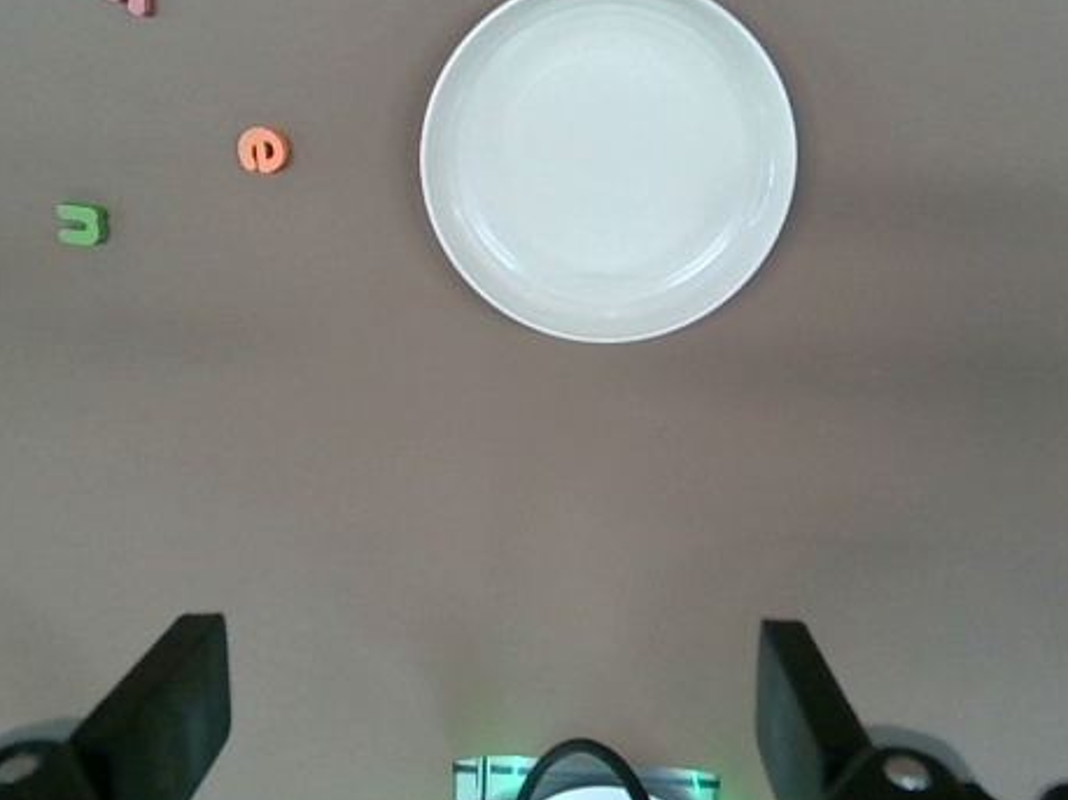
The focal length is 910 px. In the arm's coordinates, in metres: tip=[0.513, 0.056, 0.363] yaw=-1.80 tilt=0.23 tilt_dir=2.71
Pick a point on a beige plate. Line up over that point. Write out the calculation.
Beige plate: pixel (607, 155)
Where the gripper would land: (564, 200)
Gap right in the picture ≈ 0.024 m
Gap up in the picture ≈ 0.026 m
Picture right, in the arm's axes = (cos(yaw), sin(yaw)) = (cos(-1.80), sin(-1.80)) = (-0.227, -0.974)
Picture up, in the arm's axes = (-sin(yaw), cos(yaw)) = (0.974, -0.227)
Move = gap right × picture right + gap up × picture up = 0.024 × (-0.227, -0.974) + 0.026 × (0.974, -0.227) = (0.020, -0.029) m
Target = tip + move = (0.513, 0.056) + (0.020, -0.029) = (0.533, 0.027) m
Length of the move = √(0.020² + (-0.029)²) = 0.035 m
Already lined up (within 0.02 m)? 0.035 ≥ 0.02, so no
